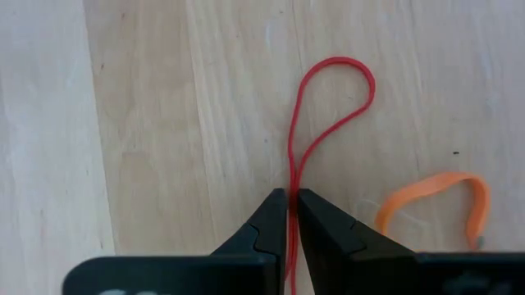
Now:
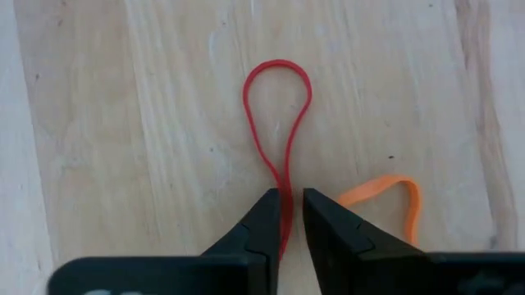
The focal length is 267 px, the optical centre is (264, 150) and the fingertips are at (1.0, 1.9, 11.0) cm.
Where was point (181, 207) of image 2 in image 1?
[234, 196]
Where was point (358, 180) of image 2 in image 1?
[417, 176]
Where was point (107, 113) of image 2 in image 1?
[165, 101]
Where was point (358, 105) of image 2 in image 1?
[421, 98]
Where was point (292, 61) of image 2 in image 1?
[353, 55]
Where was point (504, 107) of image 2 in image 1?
out of view
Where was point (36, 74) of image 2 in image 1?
[101, 64]
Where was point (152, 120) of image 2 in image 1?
[208, 110]
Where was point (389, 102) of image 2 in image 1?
[456, 95]
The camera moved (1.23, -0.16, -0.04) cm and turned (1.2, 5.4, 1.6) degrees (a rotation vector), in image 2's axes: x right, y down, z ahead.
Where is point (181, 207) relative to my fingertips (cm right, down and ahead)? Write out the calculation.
Match in image 1: (234, 196)
Lens distortion: small
Corrected for the turn = (234, 196) rotated by (-1.2, -5.4, -1.6) degrees = (209, 204)
Disparity in x = 209 − 181 = 28 px
Pixels from centre = 209 − 264 = -55 px
Depth = (focal length × move right − pixels from centre × move ahead) ÷ disparity = (267 × 1.23 − (-55) × (-0.04)) ÷ 28 = (328.41 − 2.2) ÷ 28 = 326.21 ÷ 28 = 11.7 cm
Right of the camera = (x − centre x) × depth ÷ focal length = (181 − 264) × 11.7 ÷ 267 = -3.6 cm
Down from the camera = (y − centre y) × depth ÷ focal length = (207 − 150) × 11.7 ÷ 267 = 2.5 cm
From the fingertips = (right, down, depth) − fingertips = (-3.6, 2.5, 11.7) − (1.0, 1.9, 11.0) = (-4.6, 0.6, 0.7) cm
Between the fingers? maybe
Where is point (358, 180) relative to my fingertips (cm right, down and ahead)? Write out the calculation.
Match in image 1: (417, 176)
Lens distortion: small
Corrected for the turn = (417, 176) rotated by (-1.2, -5.4, -1.6) degrees = (386, 177)
Disparity in x = 386 − 358 = 28 px
Pixels from centre = 386 − 264 = 122 px
Depth = (focal length × move right − pixels from centre × move ahead) ÷ disparity = (267 × 1.23 − 122 × (-0.04)) ÷ 28 = (328.41 − (-4.88)) ÷ 28 = 333.29 ÷ 28 = 11.9 cm
Right of the camera = (x − centre x) × depth ÷ focal length = (358 − 264) × 11.9 ÷ 267 = 4.2 cm
Down from the camera = (y − centre y) × depth ÷ focal length = (180 − 150) × 11.9 ÷ 267 = 1.3 cm
From the fingertips = (right, down, depth) − fingertips = (4.2, 1.3, 11.9) − (1.0, 1.9, 11.0) = (3.2, -0.6, 0.9) cm
Between the fingers? maybe
